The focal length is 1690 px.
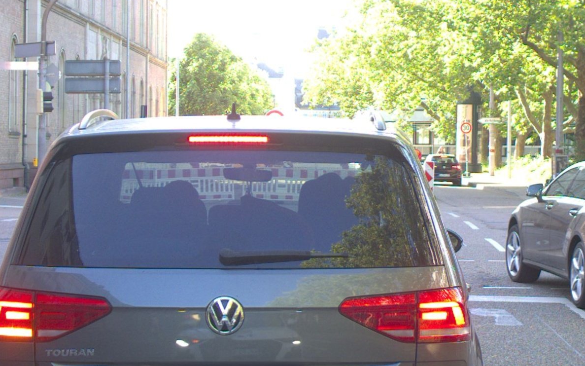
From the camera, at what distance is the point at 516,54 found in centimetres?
6543

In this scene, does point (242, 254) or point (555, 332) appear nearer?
point (242, 254)

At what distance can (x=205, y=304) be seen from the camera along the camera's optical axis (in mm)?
5370

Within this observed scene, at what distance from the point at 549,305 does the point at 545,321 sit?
1.17m

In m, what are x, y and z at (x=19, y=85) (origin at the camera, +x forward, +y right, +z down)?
(47.35, -7.63, -2.71)

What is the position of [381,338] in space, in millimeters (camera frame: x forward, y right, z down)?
(5356, 281, 489)

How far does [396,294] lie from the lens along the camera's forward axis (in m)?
5.37

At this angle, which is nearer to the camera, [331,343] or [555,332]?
[331,343]

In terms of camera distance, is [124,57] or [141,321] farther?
[124,57]

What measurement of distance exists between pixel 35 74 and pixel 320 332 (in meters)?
45.1

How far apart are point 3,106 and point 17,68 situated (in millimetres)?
3581

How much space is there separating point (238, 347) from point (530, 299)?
1188 cm

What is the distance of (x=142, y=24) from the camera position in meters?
72.6

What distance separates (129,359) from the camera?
5.33 meters

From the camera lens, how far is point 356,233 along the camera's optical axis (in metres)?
5.48

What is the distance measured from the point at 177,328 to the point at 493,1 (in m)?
56.1

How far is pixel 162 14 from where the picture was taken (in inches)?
3139

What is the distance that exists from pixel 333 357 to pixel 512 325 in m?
9.39

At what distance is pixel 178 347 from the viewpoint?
5.33 metres

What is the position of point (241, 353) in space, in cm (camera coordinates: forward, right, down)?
(532, -16, 53)

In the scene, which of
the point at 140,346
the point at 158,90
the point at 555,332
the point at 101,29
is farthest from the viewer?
the point at 158,90

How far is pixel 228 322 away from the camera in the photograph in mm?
5329

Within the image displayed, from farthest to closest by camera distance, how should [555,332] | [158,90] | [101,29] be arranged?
[158,90], [101,29], [555,332]
